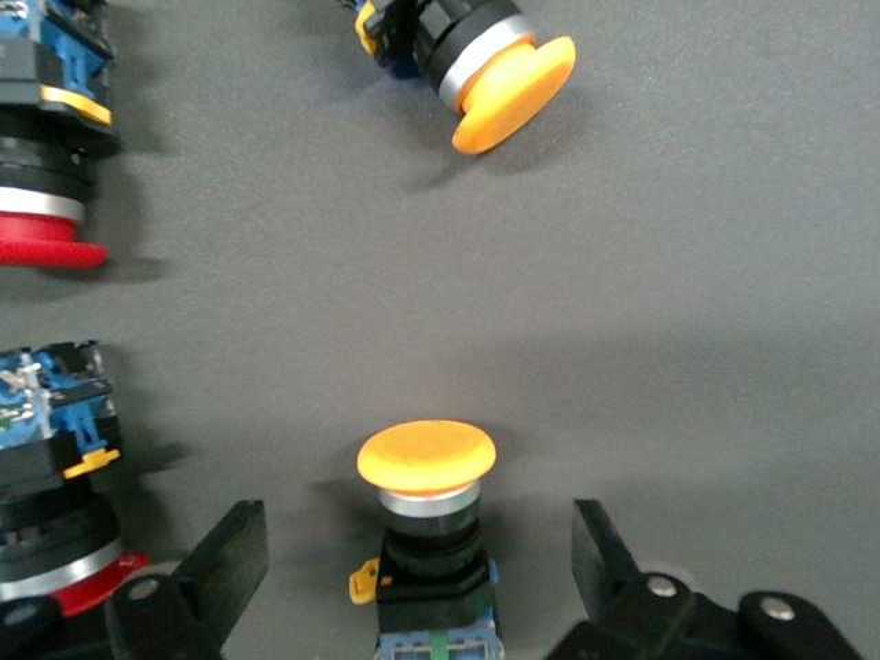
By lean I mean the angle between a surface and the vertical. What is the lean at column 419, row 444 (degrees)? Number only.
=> 11
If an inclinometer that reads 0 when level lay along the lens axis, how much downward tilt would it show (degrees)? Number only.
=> 83
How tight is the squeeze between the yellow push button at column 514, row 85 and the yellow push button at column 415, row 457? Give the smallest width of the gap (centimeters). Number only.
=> 7.7
